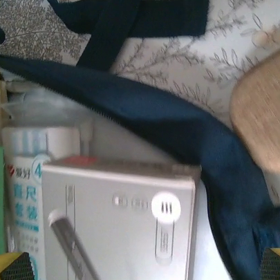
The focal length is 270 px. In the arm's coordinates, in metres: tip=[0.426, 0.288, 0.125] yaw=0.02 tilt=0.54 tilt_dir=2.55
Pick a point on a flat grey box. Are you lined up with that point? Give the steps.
Flat grey box: pixel (128, 237)
Spot straight below the gripper: (181, 225)
Gap right in the picture ≈ -0.026 m
Gap up in the picture ≈ -0.008 m
Picture right, in the arm's axes = (cos(yaw), sin(yaw)) = (cos(0.02), sin(0.02)) = (1.000, 0.020)
Picture up, in the arm's axes = (-sin(yaw), cos(yaw)) = (-0.020, 1.000)
Move = gap right × picture right + gap up × picture up = -0.026 × (1.000, 0.020) + (-0.008) × (-0.020, 1.000) = (-0.026, -0.009) m
Goal = tip + move = (0.426, 0.288) + (-0.026, -0.009) = (0.400, 0.279) m
Length of the move = √((-0.026)² + (-0.009)²) = 0.028 m
Lined up (within 0.02 m)? 0.028 ≥ 0.02, so no
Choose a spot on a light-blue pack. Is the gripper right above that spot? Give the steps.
Light-blue pack: pixel (27, 195)
Spot straight below the gripper: (181, 225)
Gap right in the picture ≈ -0.124 m
Gap up in the picture ≈ -0.003 m
Picture right, in the arm's axes = (cos(yaw), sin(yaw)) = (cos(0.02), sin(0.02)) = (1.000, 0.020)
Picture up, in the arm's axes = (-sin(yaw), cos(yaw)) = (-0.020, 1.000)
Move = gap right × picture right + gap up × picture up = -0.124 × (1.000, 0.020) + (-0.003) × (-0.020, 1.000) = (-0.124, -0.005) m
Goal = tip + move = (0.426, 0.288) + (-0.124, -0.005) = (0.302, 0.283) m
Length of the move = √((-0.124)² + (-0.005)²) = 0.124 m
Lined up (within 0.02 m)? 0.124 ≥ 0.02, so no
